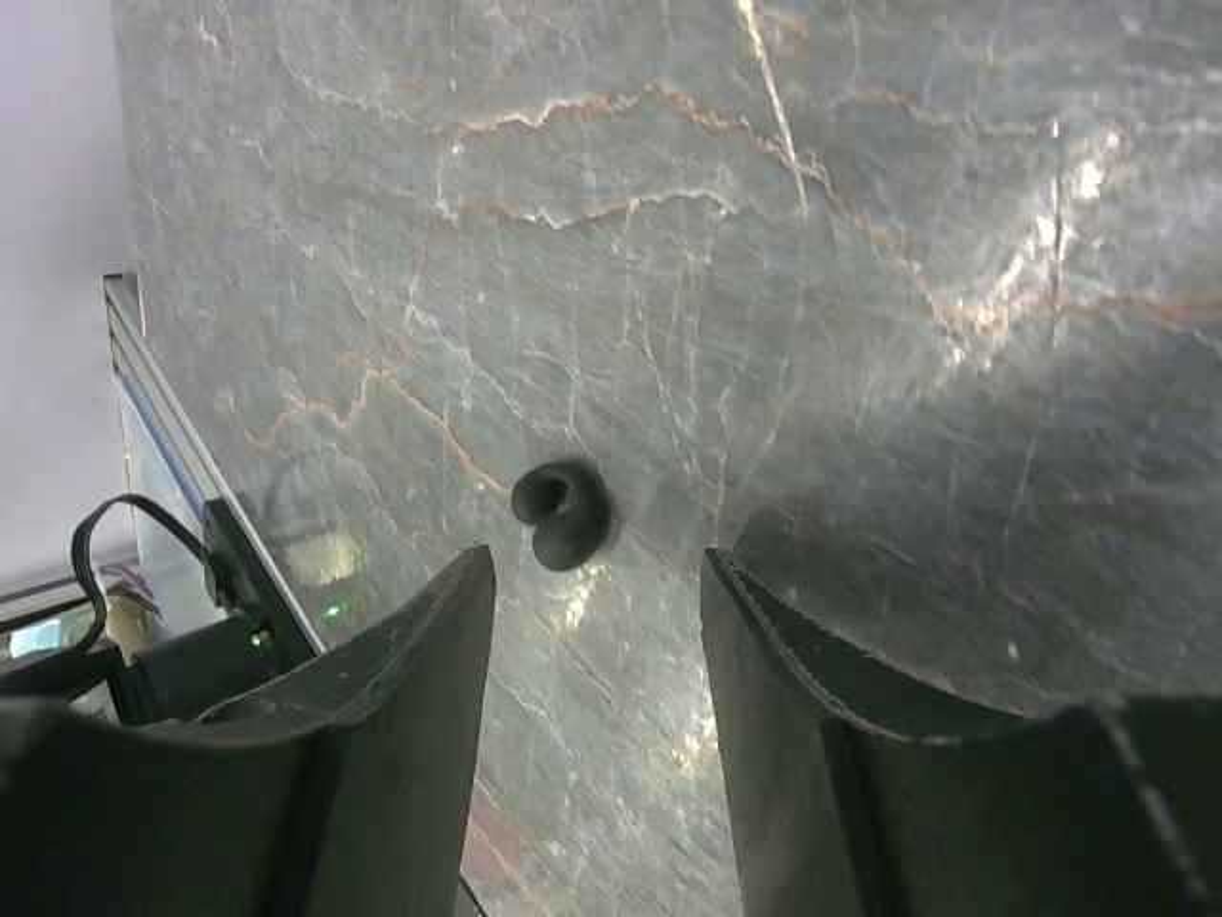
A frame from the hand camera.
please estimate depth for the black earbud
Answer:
Around 18.1 centimetres.
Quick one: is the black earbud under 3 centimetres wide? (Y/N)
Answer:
Y.
